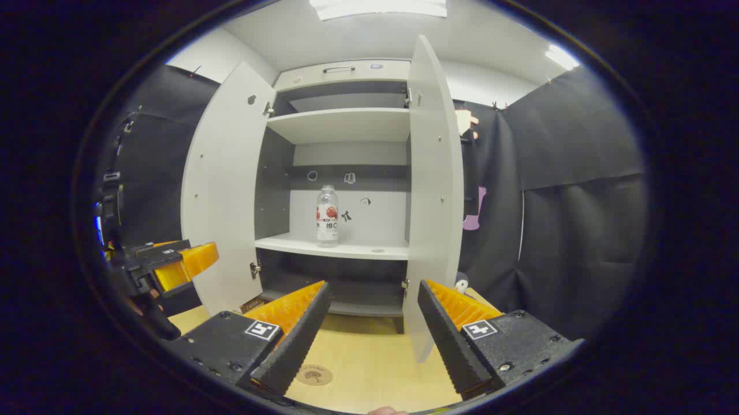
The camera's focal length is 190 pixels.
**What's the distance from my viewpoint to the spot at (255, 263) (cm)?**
approximately 48.5 centimetres

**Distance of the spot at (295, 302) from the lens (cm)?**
approximately 10.6 centimetres

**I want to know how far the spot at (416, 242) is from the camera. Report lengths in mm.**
approximately 404 millimetres

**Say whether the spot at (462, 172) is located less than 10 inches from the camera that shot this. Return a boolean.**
true

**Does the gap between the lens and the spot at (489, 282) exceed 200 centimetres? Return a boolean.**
false

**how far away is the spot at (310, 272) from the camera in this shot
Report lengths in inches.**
approximately 30.2 inches

